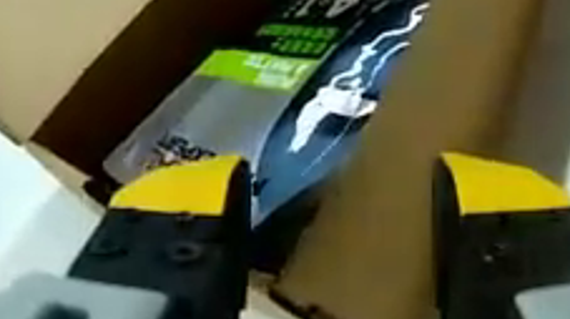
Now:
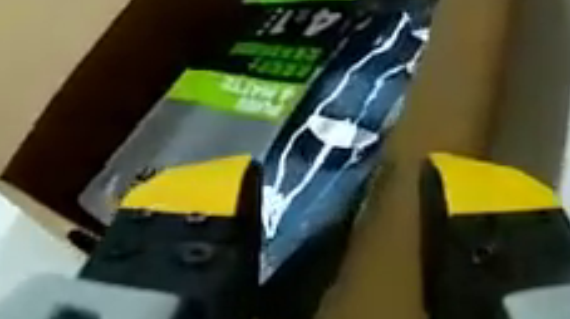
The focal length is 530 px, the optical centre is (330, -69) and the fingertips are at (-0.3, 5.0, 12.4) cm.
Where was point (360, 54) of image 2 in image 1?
[374, 33]
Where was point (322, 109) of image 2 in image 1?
[335, 82]
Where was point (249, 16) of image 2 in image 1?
[278, 1]
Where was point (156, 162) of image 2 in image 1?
[177, 131]
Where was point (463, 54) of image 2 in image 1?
[470, 33]
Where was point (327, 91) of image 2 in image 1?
[340, 66]
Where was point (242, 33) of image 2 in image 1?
[269, 17]
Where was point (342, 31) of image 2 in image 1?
[359, 13]
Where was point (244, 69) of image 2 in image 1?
[268, 47]
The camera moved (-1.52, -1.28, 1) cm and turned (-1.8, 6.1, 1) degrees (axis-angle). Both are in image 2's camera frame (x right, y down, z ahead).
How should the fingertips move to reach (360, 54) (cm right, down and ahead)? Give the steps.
In image 1: (374, 33)
Lens distortion: small
With the camera's turn undone = (374, 33) rotated by (1.8, -6.1, -1) degrees = (319, 15)
Disparity in x = 319 - 360 = -41 px
Pixels from centre = 319 - 330 = -11 px
Depth = (focal length × move right - pixels from centre × move ahead) / disparity = (530 × (-1.52) - (-11) × 1) / (-41) = (-805.6 - (-11)) / (-41) = -794.6 / (-41) = 19.4 cm
Right of the camera = (x - centre x) × depth / focal length = (360 - 330) × 19.4 / 530 = 1.1 cm
Down from the camera = (y - centre y) × depth / focal length = (54 - (-69)) × 19.4 / 530 = 4.5 cm
Offset = (right, down, depth) - fingertips = (1.1, 4.5, 19.4) - (-0.3, 5.0, 12.4) = (1.4, -0.5, 7.0) cm
Between the fingers? no
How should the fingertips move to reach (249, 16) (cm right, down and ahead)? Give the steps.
In image 1: (278, 1)
Lens distortion: small
With the camera's turn undone = (278, 1) rotated by (1.8, -6.1, -1) degrees = (222, -13)
Disparity in y = -13 - 16 = -29 px
Pixels from centre = -13 - (-69) = 56 px
Depth = (focal length × move down - pixels from centre × move ahead) / disparity = (530 × (-1.28) - 56 × 1) / (-29) = (-678.4 - 56) / (-29) = -734.4 / (-29) = 25.3 cm
Right of the camera = (x - centre x) × depth / focal length = (249 - 330) × 25.3 / 530 = -3.9 cm
Down from the camera = (y - centre y) × depth / focal length = (16 - (-69)) × 25.3 / 530 = 4.1 cm
Offset = (right, down, depth) - fingertips = (-3.9, 4.1, 25.3) - (-0.3, 5.0, 12.4) = (-3.6, -0.9, 12.9) cm
Between the fingers? no
